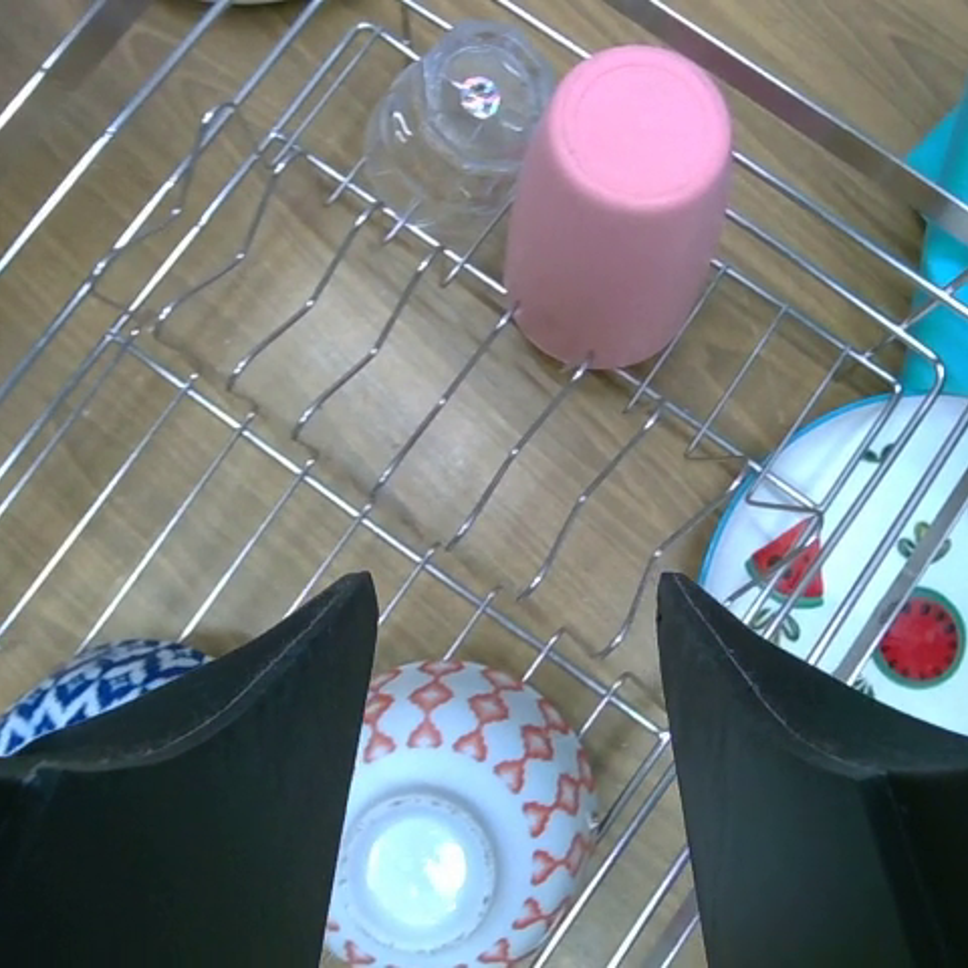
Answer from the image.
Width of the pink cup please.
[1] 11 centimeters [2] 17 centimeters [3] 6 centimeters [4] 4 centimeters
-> 3
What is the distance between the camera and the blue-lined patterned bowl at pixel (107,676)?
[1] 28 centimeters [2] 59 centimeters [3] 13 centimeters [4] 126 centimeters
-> 1
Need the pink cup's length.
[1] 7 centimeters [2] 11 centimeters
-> 2
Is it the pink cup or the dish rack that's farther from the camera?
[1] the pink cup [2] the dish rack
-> 2
